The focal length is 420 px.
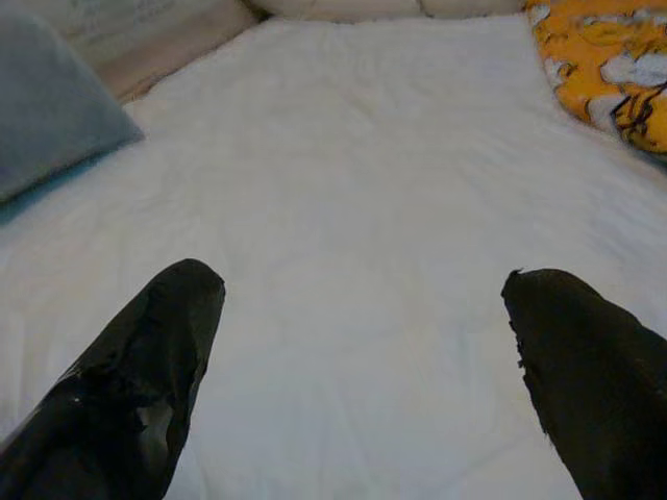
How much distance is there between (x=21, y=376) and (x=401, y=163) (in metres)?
0.43

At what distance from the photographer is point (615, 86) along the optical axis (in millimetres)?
623

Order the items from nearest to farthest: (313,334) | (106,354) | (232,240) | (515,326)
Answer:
(106,354) → (515,326) → (313,334) → (232,240)

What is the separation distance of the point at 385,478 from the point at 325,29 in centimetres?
101.0

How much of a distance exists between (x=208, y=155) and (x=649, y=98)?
555 mm

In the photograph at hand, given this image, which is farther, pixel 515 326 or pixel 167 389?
pixel 515 326

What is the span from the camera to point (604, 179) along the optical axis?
0.47 metres

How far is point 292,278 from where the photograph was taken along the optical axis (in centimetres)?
38.8

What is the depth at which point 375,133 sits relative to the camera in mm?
597

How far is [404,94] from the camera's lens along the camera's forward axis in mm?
694

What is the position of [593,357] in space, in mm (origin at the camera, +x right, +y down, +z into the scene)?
(44, 19, 71)

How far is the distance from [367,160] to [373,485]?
1.250 ft

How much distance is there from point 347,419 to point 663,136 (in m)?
0.47

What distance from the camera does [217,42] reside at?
0.98 metres

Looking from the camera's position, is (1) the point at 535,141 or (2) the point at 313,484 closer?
(2) the point at 313,484

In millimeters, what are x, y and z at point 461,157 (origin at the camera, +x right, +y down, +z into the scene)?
(161, -111, 529)

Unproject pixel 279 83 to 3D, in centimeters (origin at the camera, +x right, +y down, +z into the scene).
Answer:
(-9.8, -29.8, 77.2)

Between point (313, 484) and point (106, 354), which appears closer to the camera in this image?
point (106, 354)

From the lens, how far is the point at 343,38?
954 mm

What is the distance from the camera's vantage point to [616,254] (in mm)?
381

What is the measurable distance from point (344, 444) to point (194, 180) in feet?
1.23

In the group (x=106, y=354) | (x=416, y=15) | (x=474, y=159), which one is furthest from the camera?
(x=416, y=15)

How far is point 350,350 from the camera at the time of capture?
32.7 centimetres
